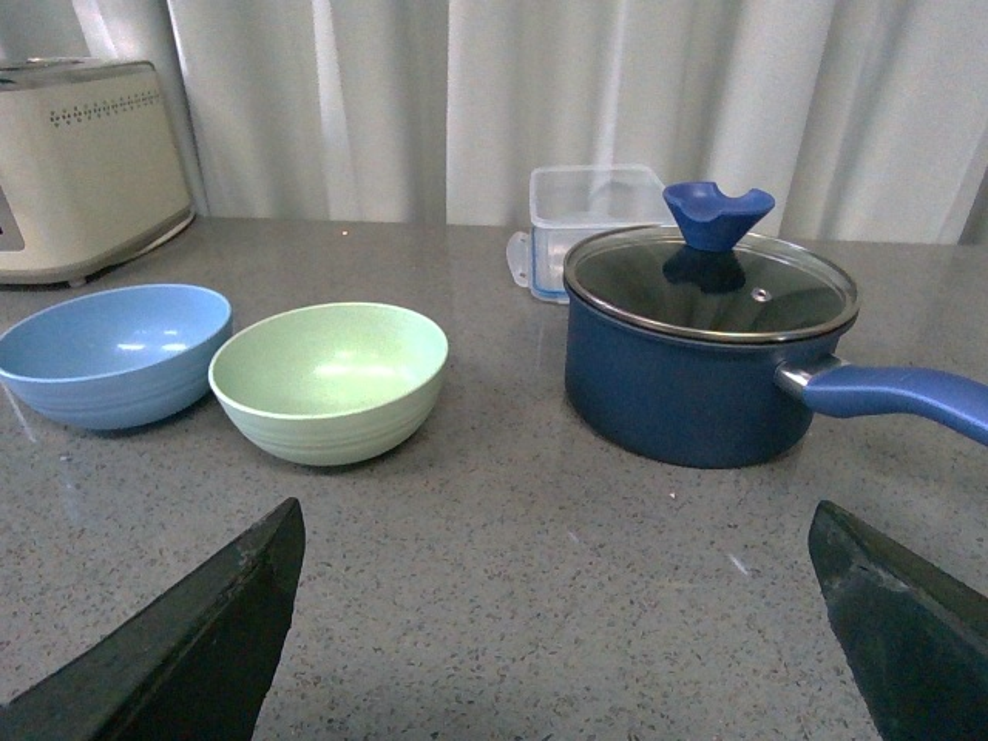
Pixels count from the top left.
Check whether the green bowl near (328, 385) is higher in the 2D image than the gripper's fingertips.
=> yes
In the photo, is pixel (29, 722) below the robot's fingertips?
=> yes
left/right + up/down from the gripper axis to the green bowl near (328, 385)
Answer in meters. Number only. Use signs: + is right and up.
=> [-0.119, -0.138]
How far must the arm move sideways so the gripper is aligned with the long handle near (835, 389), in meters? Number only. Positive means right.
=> 0.149
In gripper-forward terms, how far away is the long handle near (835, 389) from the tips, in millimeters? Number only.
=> 166
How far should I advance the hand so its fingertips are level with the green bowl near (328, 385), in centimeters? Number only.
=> 27.3
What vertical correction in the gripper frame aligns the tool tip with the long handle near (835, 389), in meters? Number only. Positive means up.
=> -0.076
